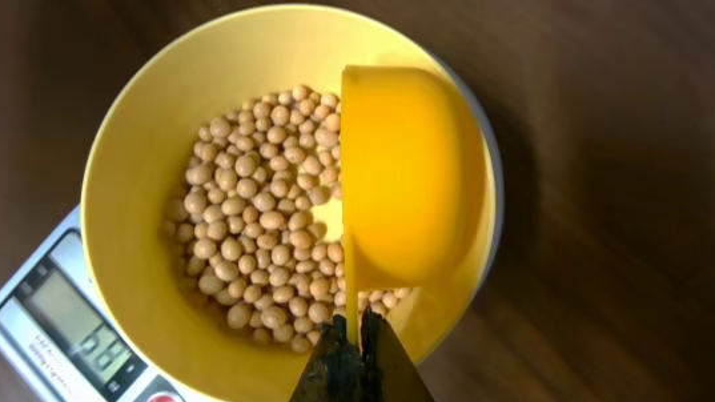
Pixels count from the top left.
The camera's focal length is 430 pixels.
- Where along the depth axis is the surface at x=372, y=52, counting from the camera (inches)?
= 5.5
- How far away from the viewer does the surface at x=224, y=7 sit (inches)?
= 9.1
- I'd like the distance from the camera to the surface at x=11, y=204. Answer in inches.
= 8.2
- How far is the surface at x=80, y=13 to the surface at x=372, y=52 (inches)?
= 7.4
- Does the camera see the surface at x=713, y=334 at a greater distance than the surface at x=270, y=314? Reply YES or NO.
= YES
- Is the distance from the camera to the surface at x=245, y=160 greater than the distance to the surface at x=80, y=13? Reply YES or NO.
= NO
